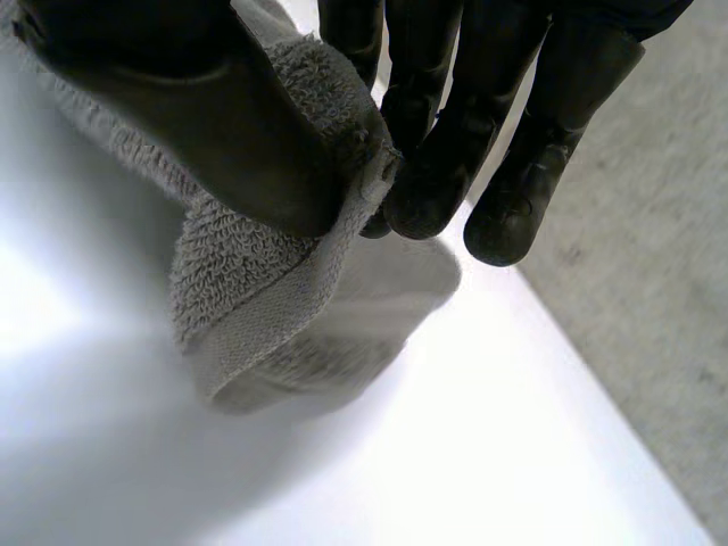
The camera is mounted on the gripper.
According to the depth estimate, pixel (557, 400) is 50.0 cm from the camera.
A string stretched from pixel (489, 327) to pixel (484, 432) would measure 13.6 cm.
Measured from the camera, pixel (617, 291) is 57.3 cm away.
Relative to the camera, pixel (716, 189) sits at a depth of 50.9 cm.
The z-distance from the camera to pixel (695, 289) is 52.4 cm.
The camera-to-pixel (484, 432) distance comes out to 39.8 cm.
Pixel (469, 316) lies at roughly 49.1 cm from the camera.
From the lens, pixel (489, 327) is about 50.2 cm away.
